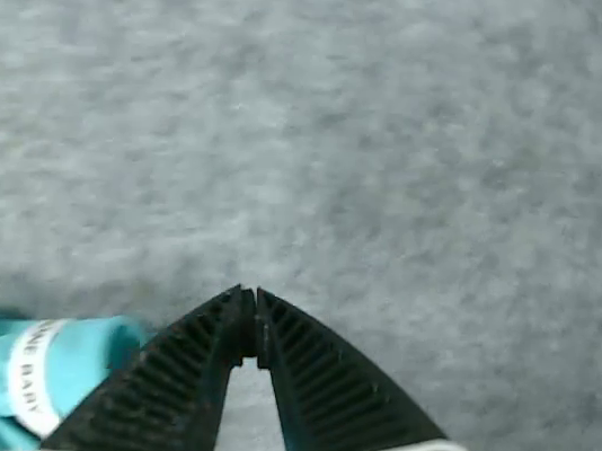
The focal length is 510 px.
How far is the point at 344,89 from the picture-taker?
0.507ft

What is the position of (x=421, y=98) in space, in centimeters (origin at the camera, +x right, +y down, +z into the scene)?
(3.6, -3.8, 15.7)

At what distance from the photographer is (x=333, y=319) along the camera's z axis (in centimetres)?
16.1

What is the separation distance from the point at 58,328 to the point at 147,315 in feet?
0.09

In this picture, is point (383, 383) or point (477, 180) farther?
point (477, 180)

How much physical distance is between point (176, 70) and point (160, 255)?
56 millimetres

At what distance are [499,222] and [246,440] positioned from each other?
0.11 metres

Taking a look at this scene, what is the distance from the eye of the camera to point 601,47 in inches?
6.27

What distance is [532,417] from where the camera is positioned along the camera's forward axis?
0.17 m

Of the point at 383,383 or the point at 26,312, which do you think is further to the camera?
the point at 26,312

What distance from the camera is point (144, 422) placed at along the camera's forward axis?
8.5 cm

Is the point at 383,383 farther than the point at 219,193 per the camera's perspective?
No

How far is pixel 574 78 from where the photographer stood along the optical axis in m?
0.16

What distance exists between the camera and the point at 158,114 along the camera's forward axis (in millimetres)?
154

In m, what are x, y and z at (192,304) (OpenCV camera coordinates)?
(-0.034, 0.025, 0.160)

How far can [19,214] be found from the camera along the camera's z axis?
0.16 m

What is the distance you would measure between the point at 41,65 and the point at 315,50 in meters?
0.08

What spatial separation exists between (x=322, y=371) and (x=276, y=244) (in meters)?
0.06

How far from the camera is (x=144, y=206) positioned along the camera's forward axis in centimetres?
15.7

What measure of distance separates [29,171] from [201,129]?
5.6cm

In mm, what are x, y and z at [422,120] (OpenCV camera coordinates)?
(37, -32, 157)
